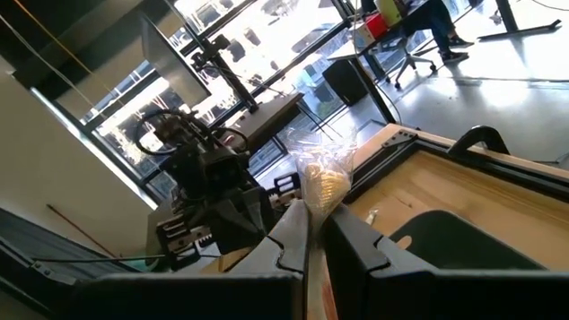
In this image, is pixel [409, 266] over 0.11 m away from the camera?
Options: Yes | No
No
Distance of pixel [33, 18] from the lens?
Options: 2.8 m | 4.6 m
2.8 m
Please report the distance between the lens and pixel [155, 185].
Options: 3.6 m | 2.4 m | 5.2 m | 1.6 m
3.6 m
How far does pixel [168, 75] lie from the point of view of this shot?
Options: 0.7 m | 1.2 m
1.2 m
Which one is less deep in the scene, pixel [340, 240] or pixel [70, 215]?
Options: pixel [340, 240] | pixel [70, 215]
pixel [340, 240]
